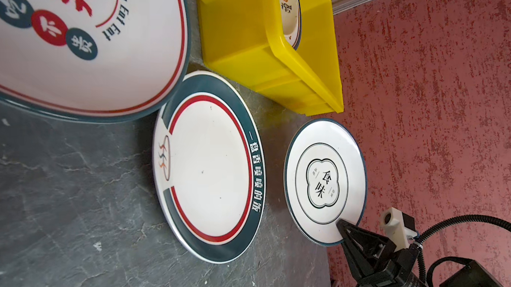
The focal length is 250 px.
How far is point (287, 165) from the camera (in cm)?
35.8
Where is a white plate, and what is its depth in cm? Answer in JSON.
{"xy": [325, 166], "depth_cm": 42.2}
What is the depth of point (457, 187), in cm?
61.0
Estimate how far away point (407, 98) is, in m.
0.651
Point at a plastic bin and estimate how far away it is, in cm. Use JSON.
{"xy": [248, 51], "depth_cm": 24.9}
